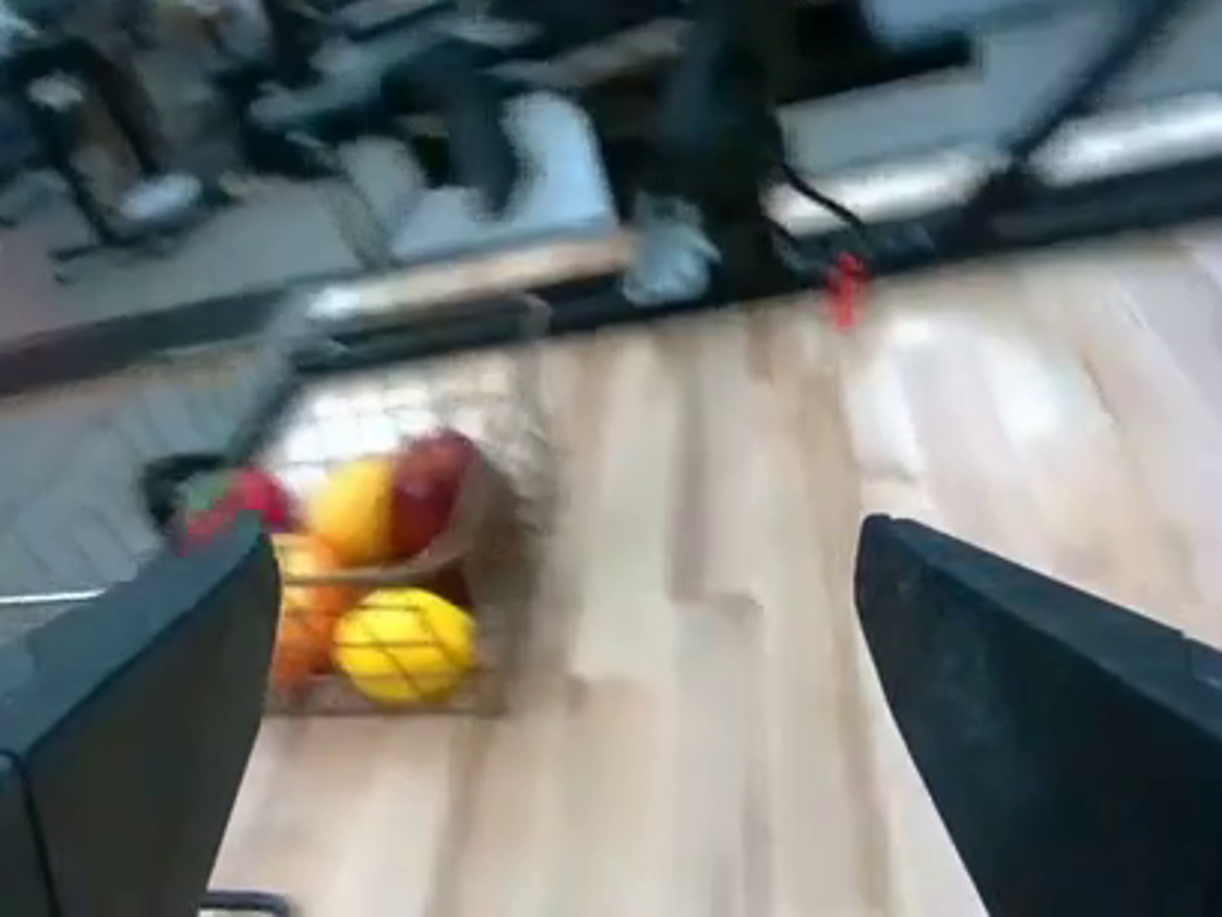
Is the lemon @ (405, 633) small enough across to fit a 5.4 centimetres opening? Nope.
